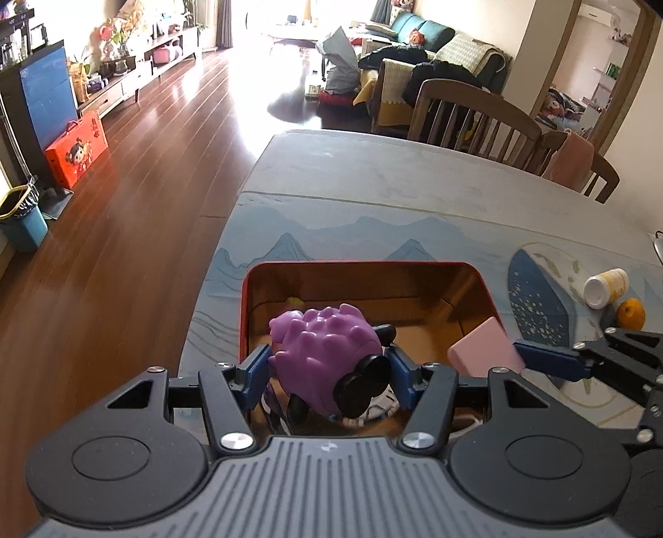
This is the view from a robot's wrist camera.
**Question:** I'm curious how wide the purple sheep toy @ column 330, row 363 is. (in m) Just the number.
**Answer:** 0.046

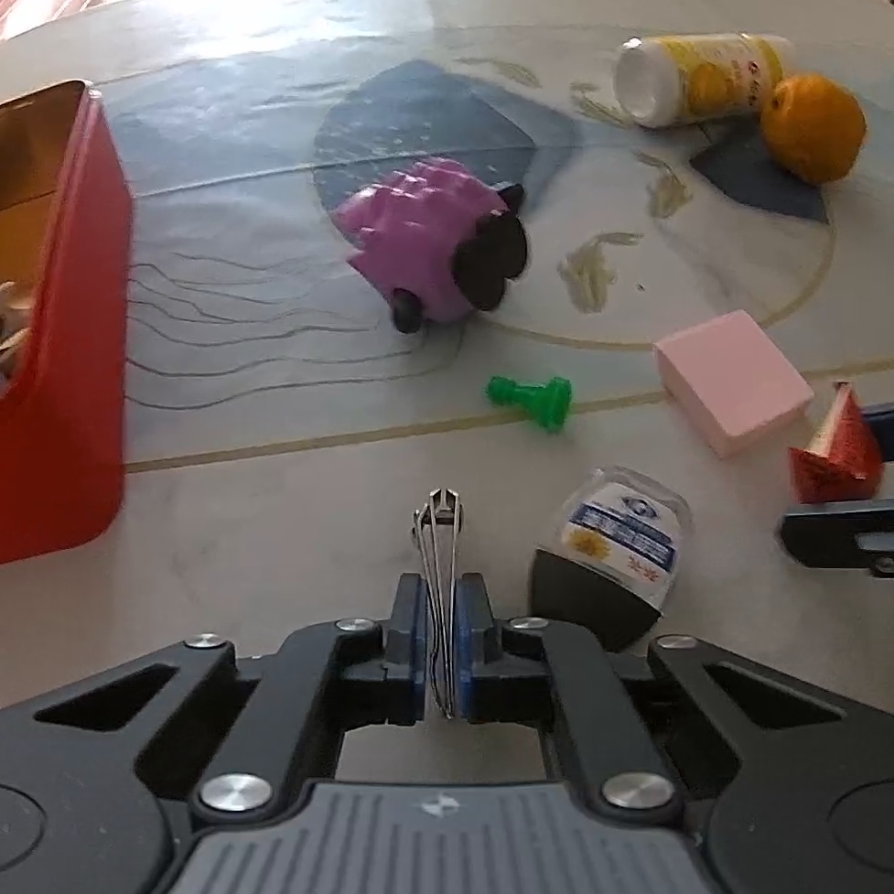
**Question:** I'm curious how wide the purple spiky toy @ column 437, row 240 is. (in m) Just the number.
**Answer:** 0.054

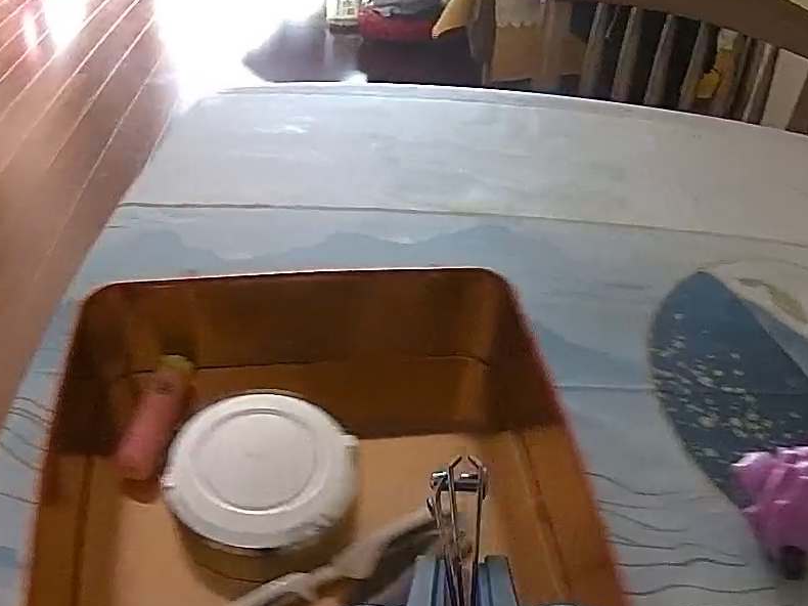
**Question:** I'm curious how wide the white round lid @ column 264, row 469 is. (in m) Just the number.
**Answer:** 0.072

